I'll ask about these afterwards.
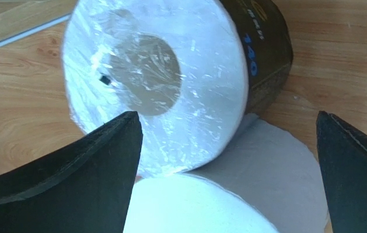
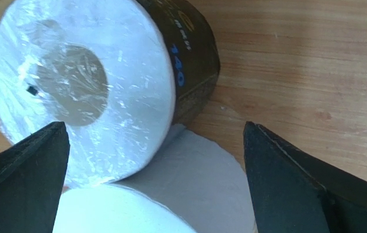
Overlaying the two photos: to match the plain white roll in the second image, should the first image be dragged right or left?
left
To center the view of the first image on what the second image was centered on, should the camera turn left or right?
right
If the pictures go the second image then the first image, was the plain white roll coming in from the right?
no
